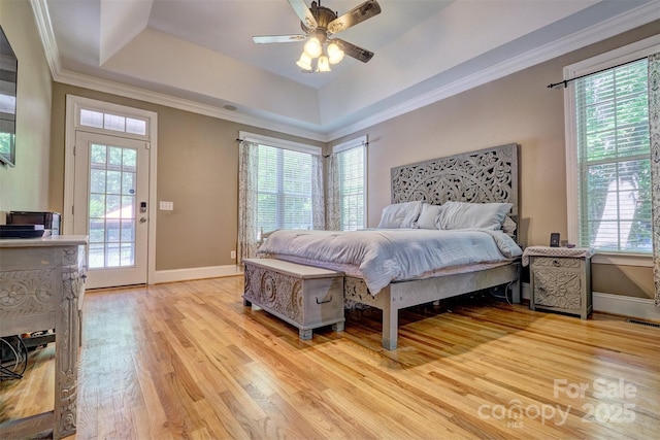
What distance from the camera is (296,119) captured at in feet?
16.5

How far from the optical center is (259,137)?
16.6 ft

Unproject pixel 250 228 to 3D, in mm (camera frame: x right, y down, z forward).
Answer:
(-1309, 135, 4848)

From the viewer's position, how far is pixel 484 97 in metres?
3.56

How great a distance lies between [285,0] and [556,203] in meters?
3.48

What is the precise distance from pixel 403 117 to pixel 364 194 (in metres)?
1.38

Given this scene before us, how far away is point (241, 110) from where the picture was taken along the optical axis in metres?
4.69

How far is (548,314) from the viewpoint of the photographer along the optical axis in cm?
266

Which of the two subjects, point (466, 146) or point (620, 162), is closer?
point (620, 162)

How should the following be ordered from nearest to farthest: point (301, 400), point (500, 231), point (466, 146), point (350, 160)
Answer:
point (301, 400) < point (500, 231) < point (466, 146) < point (350, 160)

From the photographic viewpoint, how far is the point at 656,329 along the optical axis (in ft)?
7.32

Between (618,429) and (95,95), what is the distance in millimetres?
5349

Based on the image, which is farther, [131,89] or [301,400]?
[131,89]

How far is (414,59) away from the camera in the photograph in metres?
3.68

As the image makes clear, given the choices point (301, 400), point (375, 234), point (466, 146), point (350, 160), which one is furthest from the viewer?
point (350, 160)

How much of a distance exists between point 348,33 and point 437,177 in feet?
6.98

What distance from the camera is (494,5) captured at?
2908mm

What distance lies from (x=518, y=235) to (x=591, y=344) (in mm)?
1459

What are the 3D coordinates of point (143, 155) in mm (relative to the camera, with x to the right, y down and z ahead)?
(-2514, -877, 3996)

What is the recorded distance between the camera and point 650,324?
2.36m

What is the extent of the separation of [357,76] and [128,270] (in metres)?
4.16

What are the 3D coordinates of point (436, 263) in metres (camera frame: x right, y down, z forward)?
(0.78, 0.32, 2.18)

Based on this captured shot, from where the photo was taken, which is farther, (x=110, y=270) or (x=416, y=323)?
(x=110, y=270)
